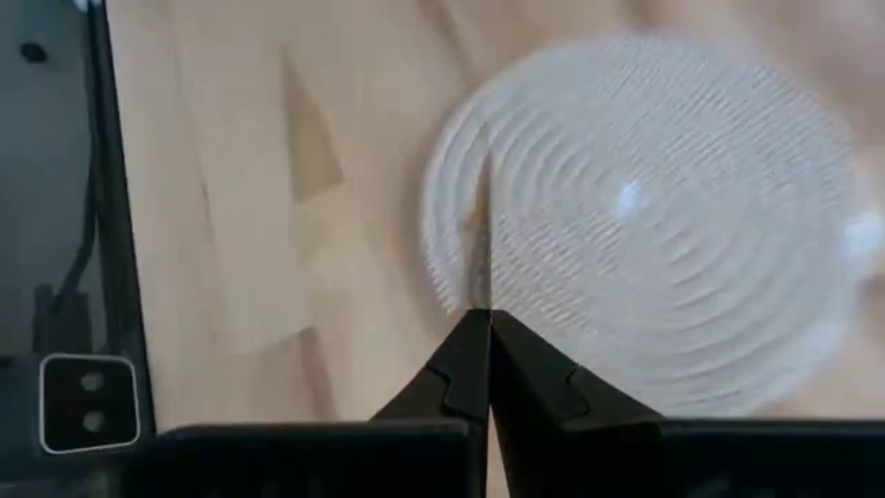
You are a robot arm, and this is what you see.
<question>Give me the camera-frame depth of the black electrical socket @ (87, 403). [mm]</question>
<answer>~196 millimeters</answer>
